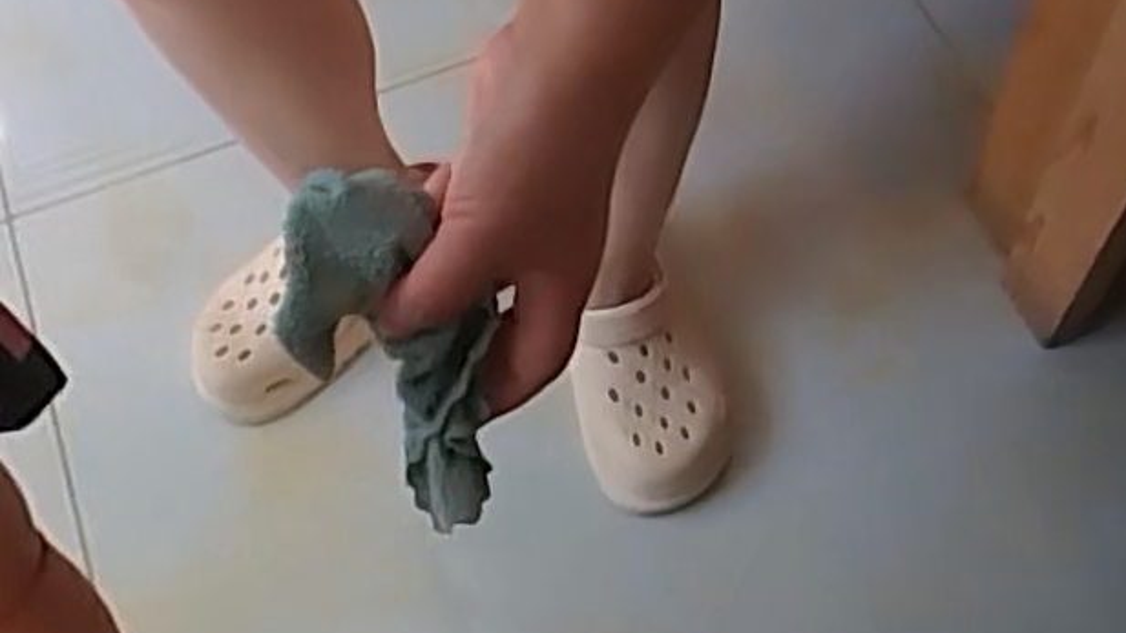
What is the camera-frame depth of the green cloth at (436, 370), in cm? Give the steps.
Edge pixels: (282, 223), (490, 471)
Actual size across the view ~ 11.3 cm
Apparent size = sqrt((490 - 282)**2 + (471 - 223)**2) = 324 px
Focal length ~ 1260 px
Depth = focal length * actual size / apparent size = 1260 * 11.3 / 324 = 43.9 cm
